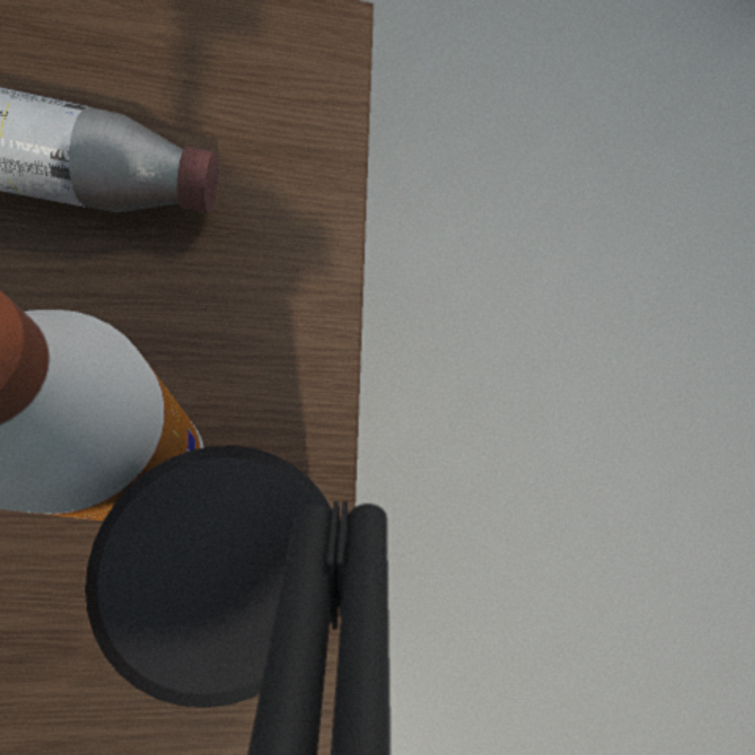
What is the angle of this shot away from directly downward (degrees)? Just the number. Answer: 19
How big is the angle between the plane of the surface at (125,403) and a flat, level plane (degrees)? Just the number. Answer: 65
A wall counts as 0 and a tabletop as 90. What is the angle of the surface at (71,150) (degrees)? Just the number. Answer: 61
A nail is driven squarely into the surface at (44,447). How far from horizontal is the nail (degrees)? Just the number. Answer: 25
